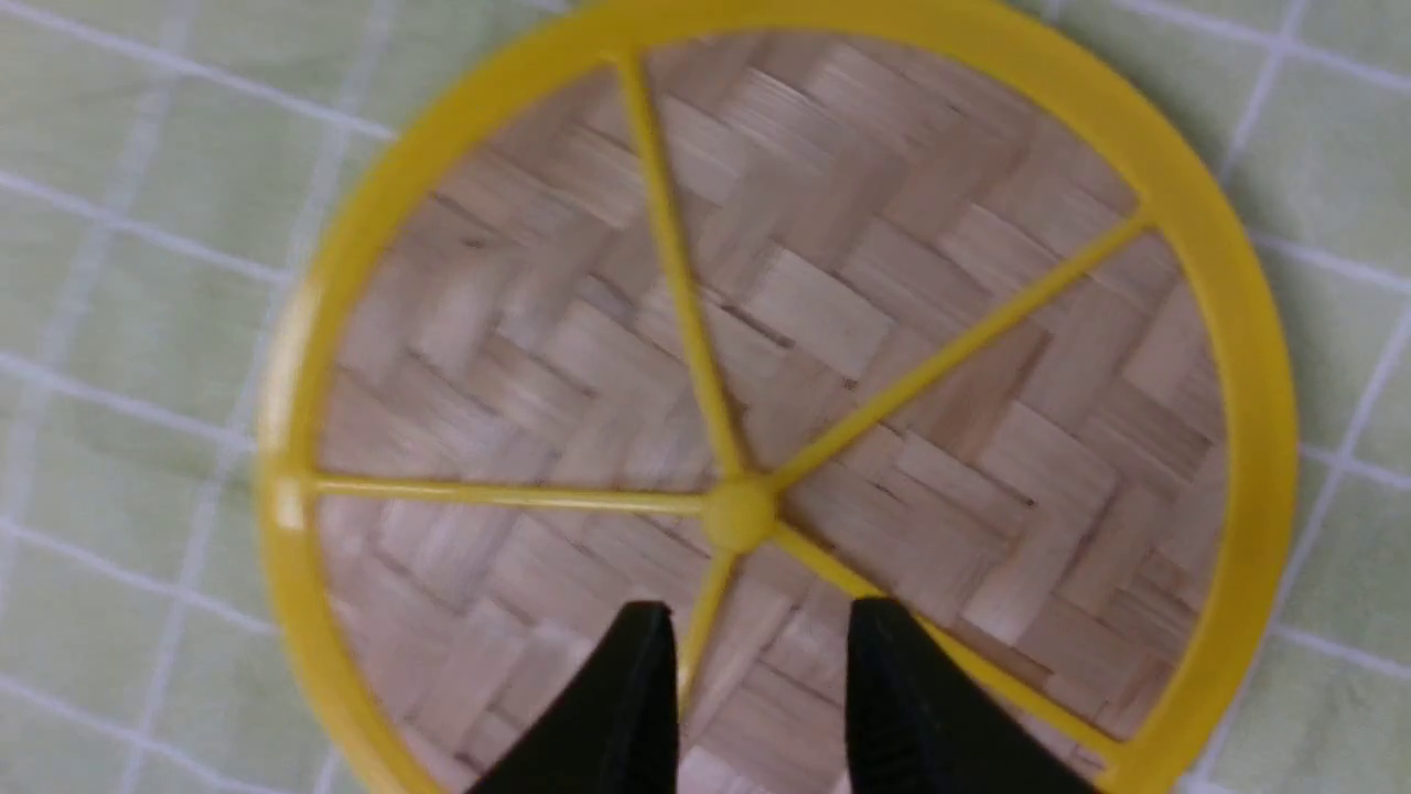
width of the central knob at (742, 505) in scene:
14 mm
